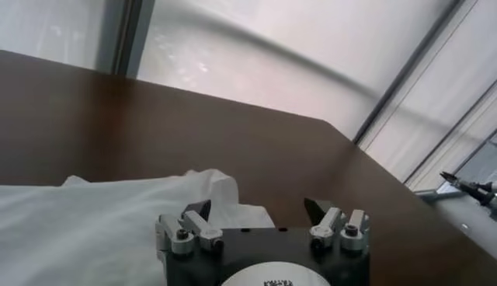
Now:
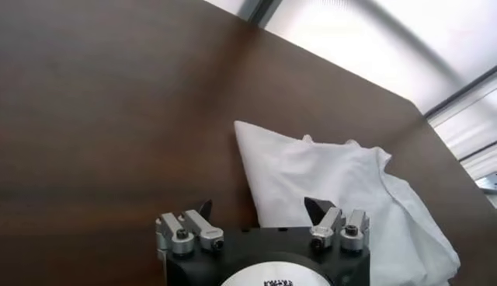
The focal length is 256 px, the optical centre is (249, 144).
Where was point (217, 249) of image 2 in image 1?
on the gripper
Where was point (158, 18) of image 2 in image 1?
out of view
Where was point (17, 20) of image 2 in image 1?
out of view
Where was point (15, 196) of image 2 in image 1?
out of view
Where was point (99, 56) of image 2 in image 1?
out of view
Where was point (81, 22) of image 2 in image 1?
out of view
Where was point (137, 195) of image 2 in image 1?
out of view
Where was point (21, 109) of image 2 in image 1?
out of view
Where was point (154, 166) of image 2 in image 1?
out of view
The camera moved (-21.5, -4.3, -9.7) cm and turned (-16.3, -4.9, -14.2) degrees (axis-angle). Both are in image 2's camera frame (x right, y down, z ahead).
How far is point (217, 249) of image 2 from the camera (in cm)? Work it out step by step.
Same point in image 1: it moves with the camera, so can't triangulate
Depth ~ 15.9 cm
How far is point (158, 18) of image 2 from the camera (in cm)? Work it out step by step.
Same point in image 1: out of view, so can't triangulate
Depth ~ 44.0 cm
